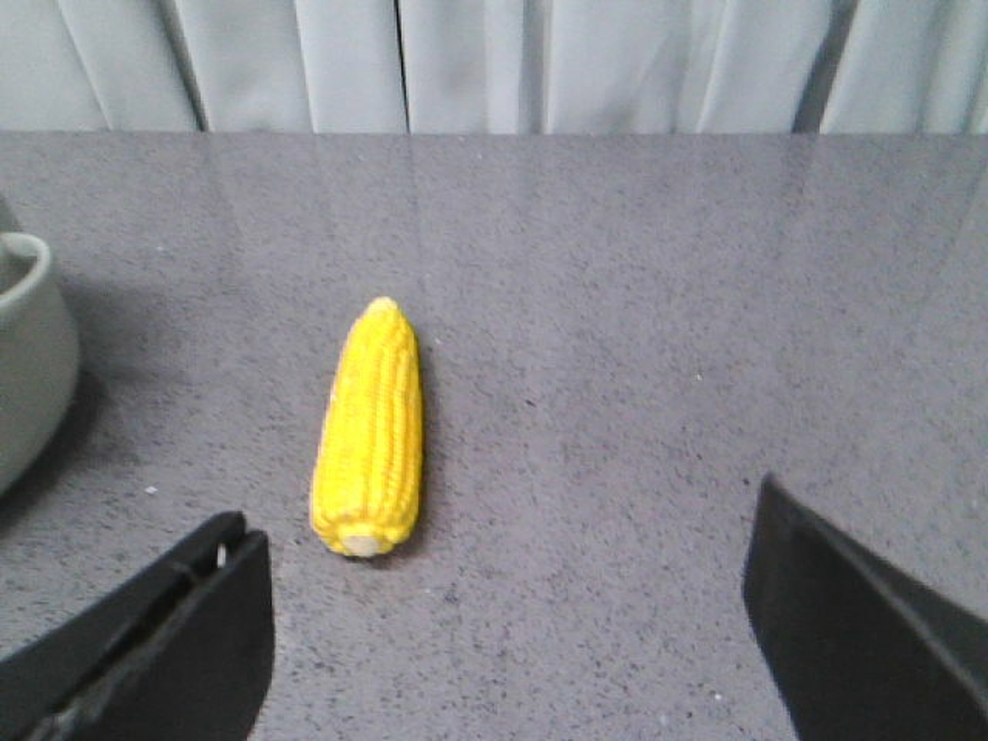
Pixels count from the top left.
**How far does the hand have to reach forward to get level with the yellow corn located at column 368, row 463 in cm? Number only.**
21.8

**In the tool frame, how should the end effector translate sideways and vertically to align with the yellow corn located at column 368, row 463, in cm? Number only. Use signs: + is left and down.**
(6.2, 10.4)

